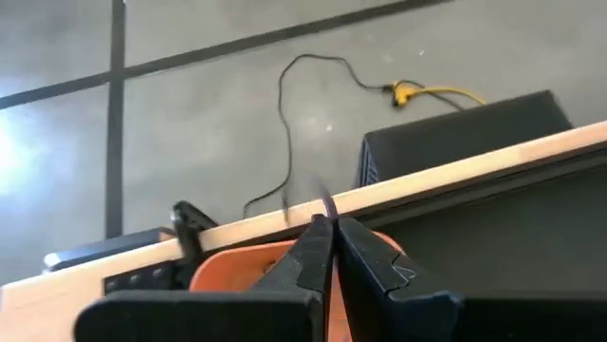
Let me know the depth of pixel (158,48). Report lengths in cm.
It's about 143.1 centimeters away.

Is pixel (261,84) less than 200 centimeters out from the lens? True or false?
True.

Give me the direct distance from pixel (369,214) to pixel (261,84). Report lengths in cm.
113.9 centimeters

